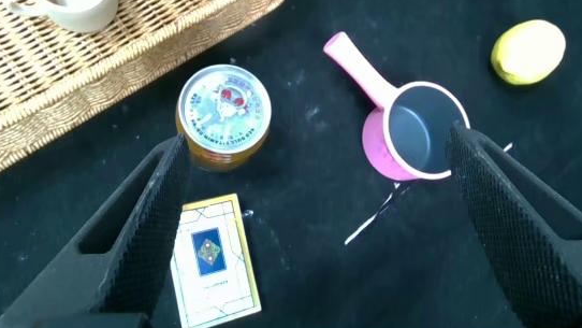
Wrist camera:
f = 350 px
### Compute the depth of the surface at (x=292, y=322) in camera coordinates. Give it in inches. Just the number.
11.8

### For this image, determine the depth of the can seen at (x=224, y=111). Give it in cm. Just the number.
22.5

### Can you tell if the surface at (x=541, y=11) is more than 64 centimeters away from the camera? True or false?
false

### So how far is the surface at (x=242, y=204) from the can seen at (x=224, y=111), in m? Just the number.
0.104

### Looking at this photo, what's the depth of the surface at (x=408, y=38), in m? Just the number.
0.370

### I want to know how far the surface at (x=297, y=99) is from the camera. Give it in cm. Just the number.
32.8

